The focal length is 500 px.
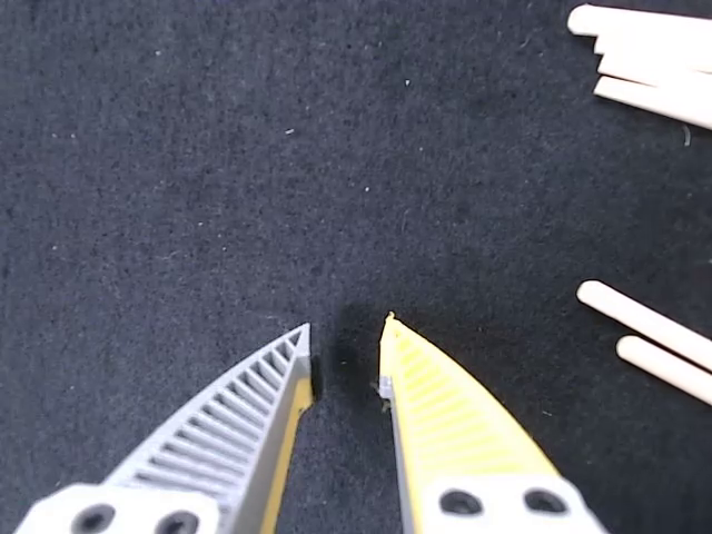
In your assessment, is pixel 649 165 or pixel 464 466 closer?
pixel 464 466

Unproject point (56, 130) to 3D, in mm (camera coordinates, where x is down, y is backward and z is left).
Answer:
(-35, -136, 77)

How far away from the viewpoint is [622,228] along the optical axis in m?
0.114

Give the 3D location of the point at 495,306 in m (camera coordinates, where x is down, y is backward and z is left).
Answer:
(0.011, -0.118, -0.035)

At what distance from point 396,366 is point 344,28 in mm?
81

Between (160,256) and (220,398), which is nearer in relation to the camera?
(220,398)

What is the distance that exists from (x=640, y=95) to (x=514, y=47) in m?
0.029

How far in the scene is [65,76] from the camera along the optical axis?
0.445ft

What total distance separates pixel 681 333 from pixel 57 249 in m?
0.154

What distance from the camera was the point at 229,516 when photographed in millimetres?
71

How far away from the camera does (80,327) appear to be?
135 millimetres

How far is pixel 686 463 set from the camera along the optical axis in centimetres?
11.2

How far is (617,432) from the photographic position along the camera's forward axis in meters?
0.115

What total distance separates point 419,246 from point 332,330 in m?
0.030

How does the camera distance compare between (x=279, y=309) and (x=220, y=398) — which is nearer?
(x=220, y=398)

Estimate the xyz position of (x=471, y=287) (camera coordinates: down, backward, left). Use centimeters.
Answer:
(0.6, -11.9, -3.0)

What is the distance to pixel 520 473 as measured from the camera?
0.079m

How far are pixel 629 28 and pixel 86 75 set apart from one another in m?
0.133

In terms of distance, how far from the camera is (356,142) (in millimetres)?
123

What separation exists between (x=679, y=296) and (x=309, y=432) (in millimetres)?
91

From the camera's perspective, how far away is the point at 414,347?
0.110 meters
